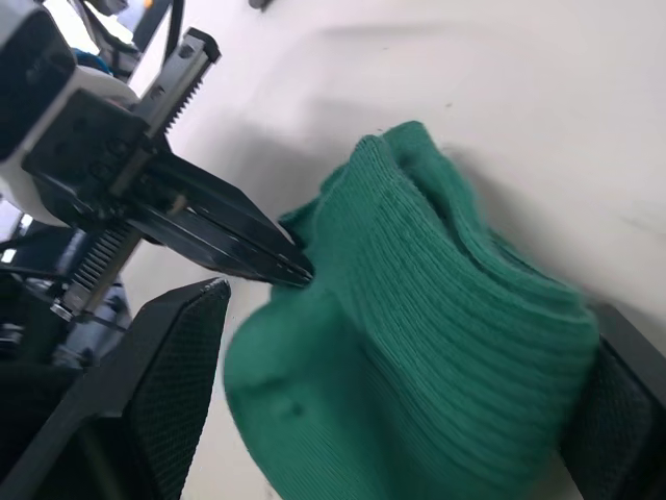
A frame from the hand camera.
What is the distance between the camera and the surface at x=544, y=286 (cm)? 7.0 cm.
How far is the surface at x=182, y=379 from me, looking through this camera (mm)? 71 mm.
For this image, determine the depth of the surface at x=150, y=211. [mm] 146 mm.
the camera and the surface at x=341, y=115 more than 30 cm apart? No.
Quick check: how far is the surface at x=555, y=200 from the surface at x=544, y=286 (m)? 0.040 m.
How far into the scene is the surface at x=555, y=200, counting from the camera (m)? 0.100 m.
